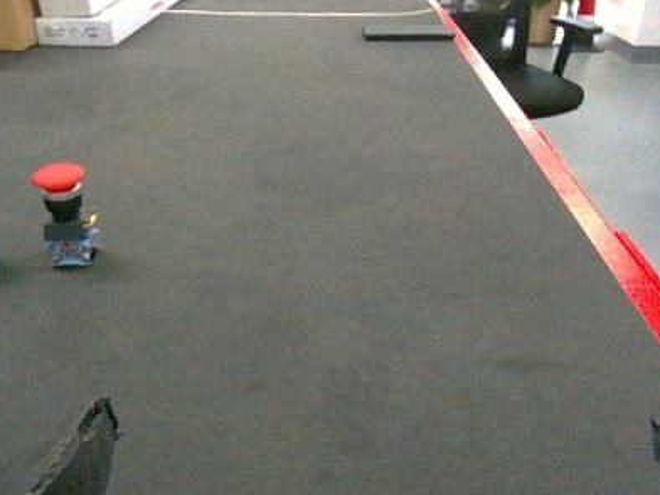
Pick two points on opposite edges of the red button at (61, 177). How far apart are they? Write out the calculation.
Actual size ≈ 3.8 cm
Edge pixels: (32, 177), (85, 177)
Size in the image = 85 - 32 = 53 px
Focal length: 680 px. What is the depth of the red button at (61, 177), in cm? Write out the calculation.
Depth = focal length * actual size / size in the image = 680 * 3.8 / 53 = 48.8 cm
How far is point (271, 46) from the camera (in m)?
1.20
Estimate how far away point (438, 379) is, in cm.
43.5
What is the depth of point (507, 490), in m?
0.36
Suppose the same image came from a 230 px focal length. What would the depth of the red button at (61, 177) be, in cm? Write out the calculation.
Depth = focal length * actual size / size in the image = 230 * 3.8 / 53 = 16.5 cm
